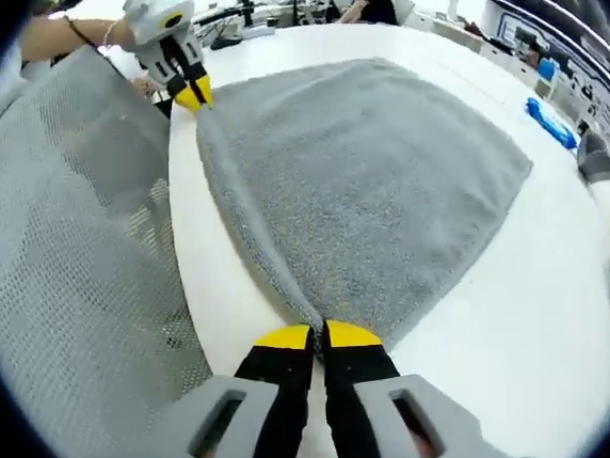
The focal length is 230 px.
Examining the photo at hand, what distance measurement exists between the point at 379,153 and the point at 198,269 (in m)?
0.175

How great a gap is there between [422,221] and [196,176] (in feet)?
0.649

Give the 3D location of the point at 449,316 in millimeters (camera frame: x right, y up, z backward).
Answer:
(92, -57, -116)

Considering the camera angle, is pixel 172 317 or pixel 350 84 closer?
pixel 172 317

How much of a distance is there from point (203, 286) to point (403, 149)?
0.664ft

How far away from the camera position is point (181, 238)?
159mm

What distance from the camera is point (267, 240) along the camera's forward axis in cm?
14.8

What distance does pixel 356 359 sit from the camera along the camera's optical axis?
7.4 cm

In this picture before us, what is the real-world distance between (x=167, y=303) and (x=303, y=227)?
110mm

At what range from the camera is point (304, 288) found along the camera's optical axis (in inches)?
5.15

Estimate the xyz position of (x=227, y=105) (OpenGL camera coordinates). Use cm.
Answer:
(-9.9, 15.5, -24.3)

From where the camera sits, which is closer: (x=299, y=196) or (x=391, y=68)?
(x=299, y=196)

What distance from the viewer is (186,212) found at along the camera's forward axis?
171mm

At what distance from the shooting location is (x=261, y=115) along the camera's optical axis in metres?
0.223

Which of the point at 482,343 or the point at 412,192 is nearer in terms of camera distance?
the point at 482,343

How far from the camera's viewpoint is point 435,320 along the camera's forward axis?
0.116m

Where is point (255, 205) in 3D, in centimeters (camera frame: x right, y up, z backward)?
(-3.7, 1.7, -16.4)

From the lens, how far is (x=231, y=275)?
0.467 feet

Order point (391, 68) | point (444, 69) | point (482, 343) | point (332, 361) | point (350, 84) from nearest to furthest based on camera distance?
point (332, 361) < point (482, 343) < point (350, 84) < point (391, 68) < point (444, 69)

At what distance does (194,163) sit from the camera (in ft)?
0.660

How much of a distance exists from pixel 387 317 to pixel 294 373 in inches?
2.86

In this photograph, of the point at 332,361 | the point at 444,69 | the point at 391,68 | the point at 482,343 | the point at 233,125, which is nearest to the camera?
the point at 332,361

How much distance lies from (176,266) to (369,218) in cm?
14.6
